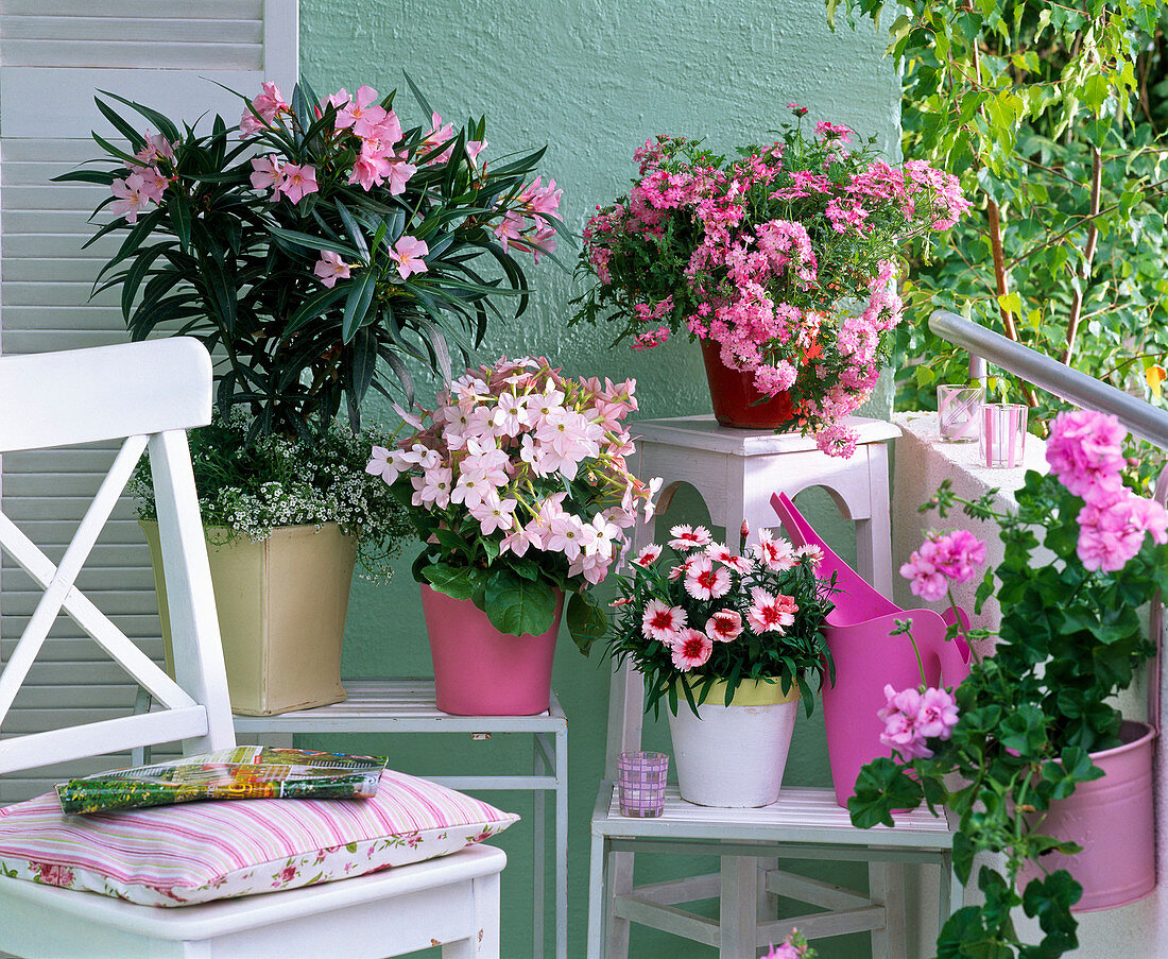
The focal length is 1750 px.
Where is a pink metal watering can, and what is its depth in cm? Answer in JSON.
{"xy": [869, 656], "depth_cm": 182.2}
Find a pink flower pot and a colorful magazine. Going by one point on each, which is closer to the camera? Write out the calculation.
Pink flower pot: pixel (1109, 826), depth ~ 142.7 cm
Colorful magazine: pixel (226, 780), depth ~ 158.7 cm
Compare the depths: 142.7 < 158.7
Closer to the camera: pink flower pot
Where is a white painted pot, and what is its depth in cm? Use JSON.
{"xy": [734, 746], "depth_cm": 185.6}
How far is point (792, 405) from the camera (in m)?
2.06
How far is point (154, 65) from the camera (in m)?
2.17
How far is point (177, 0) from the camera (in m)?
2.17
